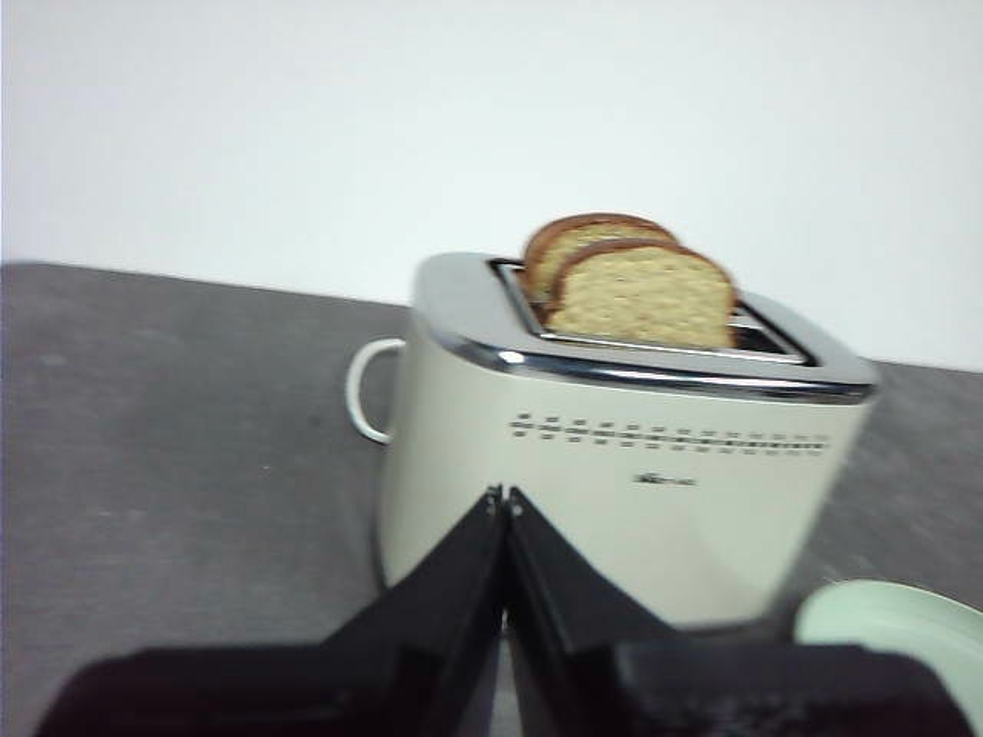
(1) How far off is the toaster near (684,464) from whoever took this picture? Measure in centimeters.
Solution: I'd estimate 34.2 centimeters.
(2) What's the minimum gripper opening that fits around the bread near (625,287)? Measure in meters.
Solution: It's about 0.051 meters across.
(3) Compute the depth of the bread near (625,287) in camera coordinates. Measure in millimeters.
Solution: It's roughly 354 millimeters from the lens.
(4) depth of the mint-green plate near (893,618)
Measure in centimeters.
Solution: The camera is 45.4 centimeters from the mint-green plate near (893,618).
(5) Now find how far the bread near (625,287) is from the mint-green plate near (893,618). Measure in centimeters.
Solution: About 29.5 centimeters, straight-line.
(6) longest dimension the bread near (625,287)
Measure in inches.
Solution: around 3.8 inches
